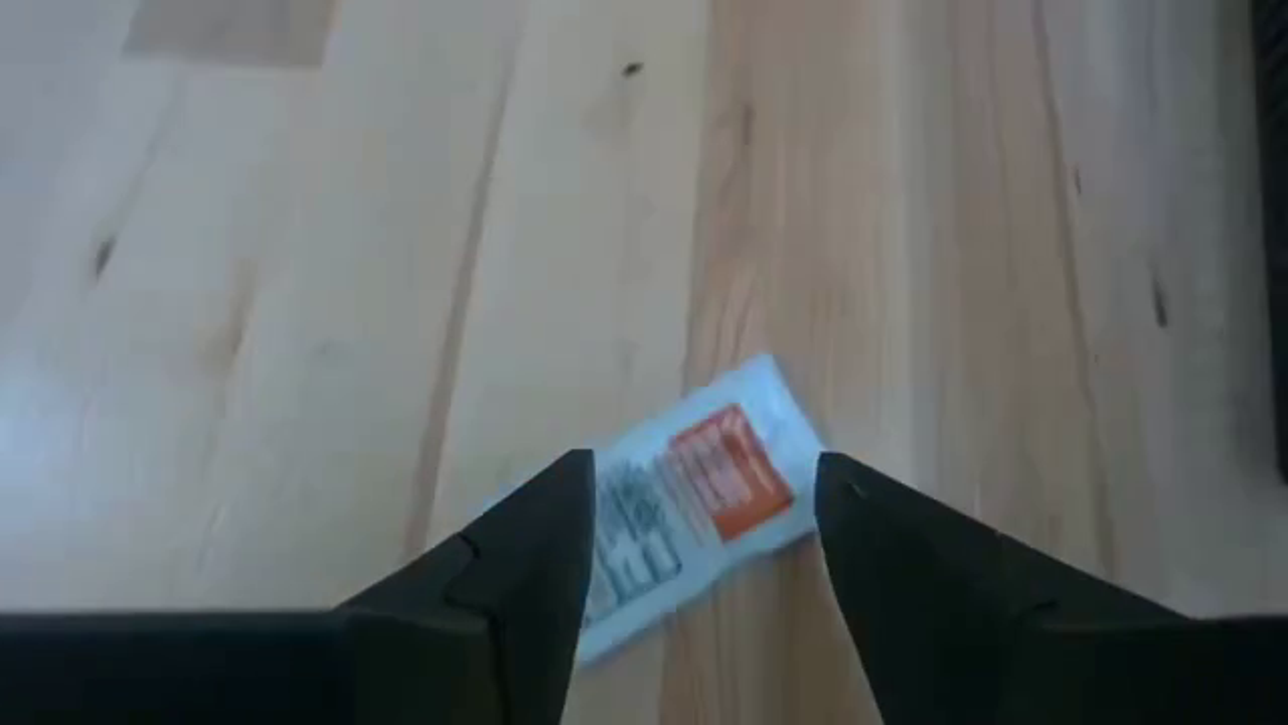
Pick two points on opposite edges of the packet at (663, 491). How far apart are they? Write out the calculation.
Actual size ≈ 3.0 cm
Edge pixels: (628, 431), (715, 578)
Apparent size = sqrt((715 - 628)^2 + (578 - 431)^2) = 171 px
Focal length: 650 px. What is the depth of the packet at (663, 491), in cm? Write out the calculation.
Depth = focal length * actual size / apparent size = 650 * 3.0 / 171 = 11.4 cm
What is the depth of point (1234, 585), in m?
0.110
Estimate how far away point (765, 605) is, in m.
0.110
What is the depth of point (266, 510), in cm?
11.6
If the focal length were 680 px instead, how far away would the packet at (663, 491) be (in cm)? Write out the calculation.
Depth = focal length * actual size / apparent size = 680 * 3.0 / 171 = 11.9 cm
